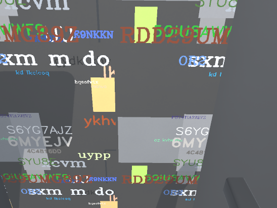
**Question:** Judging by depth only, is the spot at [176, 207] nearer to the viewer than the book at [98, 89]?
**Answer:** No

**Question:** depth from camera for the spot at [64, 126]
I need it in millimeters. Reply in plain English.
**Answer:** The camera sees the spot at [64, 126] at a depth of 139 millimeters.

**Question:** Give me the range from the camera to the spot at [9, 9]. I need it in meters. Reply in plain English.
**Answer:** The spot at [9, 9] appears at a camera distance of 0.105 meters.

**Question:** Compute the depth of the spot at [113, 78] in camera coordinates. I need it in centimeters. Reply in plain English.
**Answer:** The distance from the camera to the spot at [113, 78] is 12.4 centimeters.

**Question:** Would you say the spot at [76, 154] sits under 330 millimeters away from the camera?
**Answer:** Yes

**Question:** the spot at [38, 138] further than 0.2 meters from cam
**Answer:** No

